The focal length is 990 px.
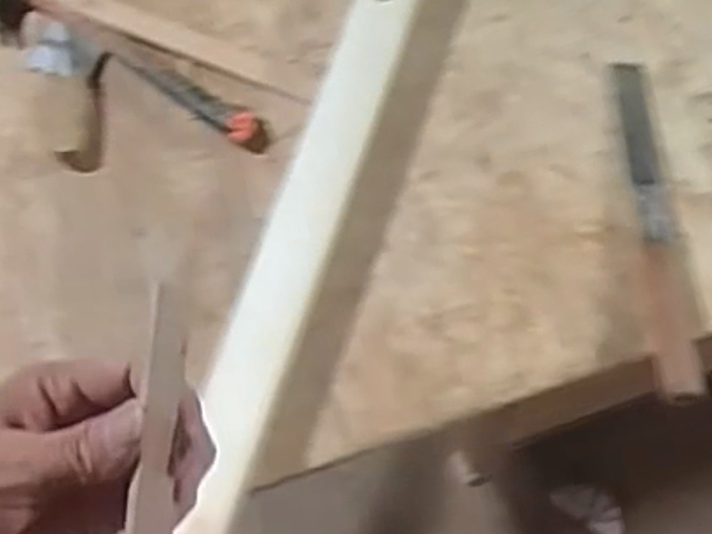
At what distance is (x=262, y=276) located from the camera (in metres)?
0.85

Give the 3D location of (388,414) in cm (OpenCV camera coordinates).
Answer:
(2.3, 10.5, 70.2)

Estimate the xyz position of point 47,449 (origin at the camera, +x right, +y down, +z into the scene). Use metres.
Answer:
(-0.114, 0.068, 0.367)

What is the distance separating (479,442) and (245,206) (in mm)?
827

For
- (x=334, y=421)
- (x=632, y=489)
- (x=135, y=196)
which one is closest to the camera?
(x=334, y=421)

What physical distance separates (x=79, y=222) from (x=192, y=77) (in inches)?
6.24

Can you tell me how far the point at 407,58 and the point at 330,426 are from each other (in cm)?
32.7

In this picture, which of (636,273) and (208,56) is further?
(208,56)

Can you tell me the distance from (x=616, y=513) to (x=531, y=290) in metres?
0.86

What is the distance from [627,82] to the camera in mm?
818

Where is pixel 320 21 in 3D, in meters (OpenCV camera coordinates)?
(-0.030, -0.209, 0.853)

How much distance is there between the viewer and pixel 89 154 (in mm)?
807

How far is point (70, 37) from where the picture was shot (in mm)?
867

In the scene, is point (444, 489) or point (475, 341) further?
point (444, 489)

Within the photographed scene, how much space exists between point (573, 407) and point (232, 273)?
831 millimetres

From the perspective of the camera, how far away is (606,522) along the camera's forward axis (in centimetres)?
147.0

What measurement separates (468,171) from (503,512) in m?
0.86

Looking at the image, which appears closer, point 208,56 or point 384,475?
point 208,56

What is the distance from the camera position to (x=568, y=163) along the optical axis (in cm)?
78.3

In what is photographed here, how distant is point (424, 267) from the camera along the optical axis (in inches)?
29.66

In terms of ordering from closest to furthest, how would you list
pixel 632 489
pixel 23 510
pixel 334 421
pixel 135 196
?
pixel 23 510 → pixel 334 421 → pixel 135 196 → pixel 632 489

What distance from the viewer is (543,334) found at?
2.353 feet

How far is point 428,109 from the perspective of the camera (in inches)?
32.34
